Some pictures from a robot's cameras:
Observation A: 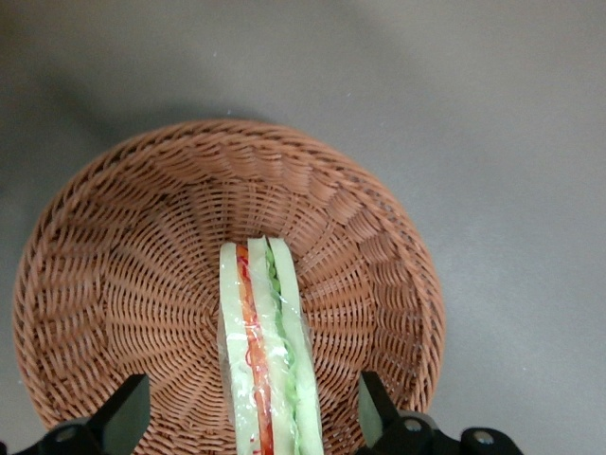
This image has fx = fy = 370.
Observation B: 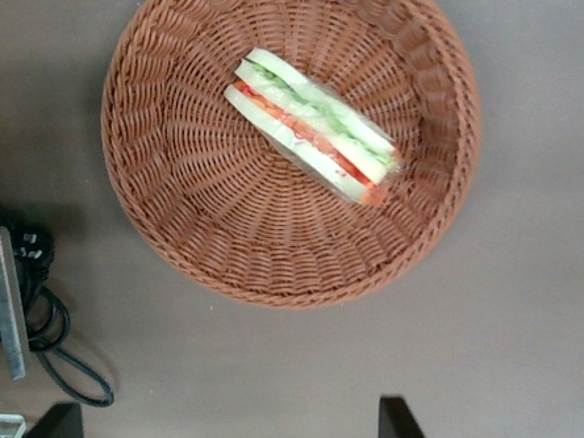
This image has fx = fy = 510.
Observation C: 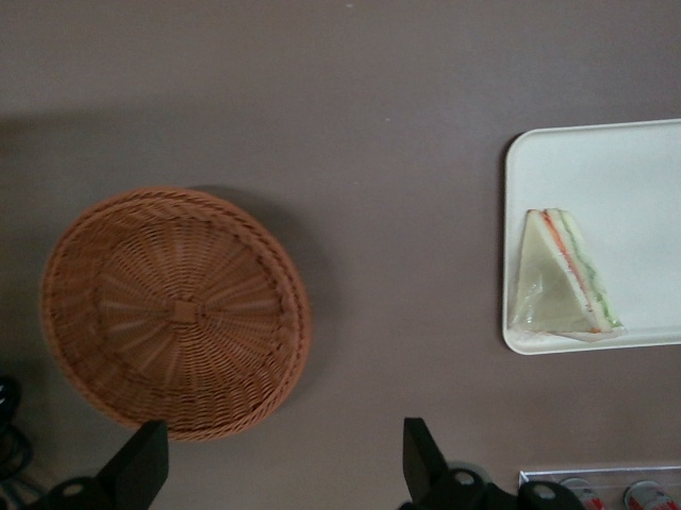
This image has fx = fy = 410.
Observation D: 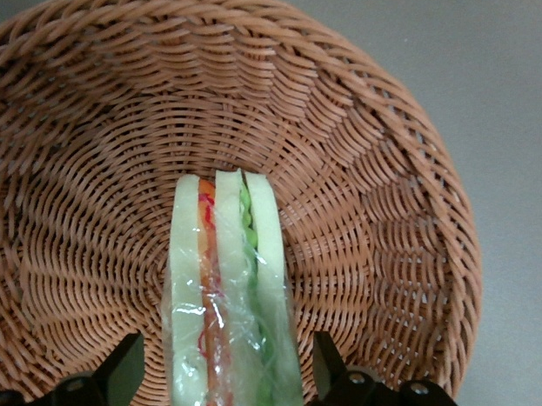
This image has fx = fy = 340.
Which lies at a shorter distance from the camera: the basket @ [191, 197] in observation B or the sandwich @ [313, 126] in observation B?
the sandwich
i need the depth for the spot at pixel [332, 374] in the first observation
11 inches
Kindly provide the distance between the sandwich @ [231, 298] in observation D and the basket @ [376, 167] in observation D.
4 inches
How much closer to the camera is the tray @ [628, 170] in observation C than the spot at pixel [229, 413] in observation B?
5 inches
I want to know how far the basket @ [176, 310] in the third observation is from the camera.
19 inches
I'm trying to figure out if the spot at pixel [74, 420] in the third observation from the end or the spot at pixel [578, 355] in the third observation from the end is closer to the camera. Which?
the spot at pixel [74, 420] in the third observation from the end
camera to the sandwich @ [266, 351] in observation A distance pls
8 inches
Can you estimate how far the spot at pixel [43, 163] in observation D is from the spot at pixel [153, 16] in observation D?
4 inches
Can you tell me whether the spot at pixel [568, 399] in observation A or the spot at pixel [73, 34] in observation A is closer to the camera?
the spot at pixel [73, 34] in observation A
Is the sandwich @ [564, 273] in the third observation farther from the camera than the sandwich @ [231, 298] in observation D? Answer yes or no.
yes
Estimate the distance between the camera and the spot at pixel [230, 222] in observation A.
11 inches
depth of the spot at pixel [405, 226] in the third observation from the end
17 inches
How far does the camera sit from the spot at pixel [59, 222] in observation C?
19 inches
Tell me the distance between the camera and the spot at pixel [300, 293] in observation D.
8 inches
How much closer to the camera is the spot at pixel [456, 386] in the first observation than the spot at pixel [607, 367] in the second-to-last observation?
8 inches
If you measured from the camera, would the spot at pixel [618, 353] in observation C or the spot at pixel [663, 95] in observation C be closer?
the spot at pixel [663, 95] in observation C
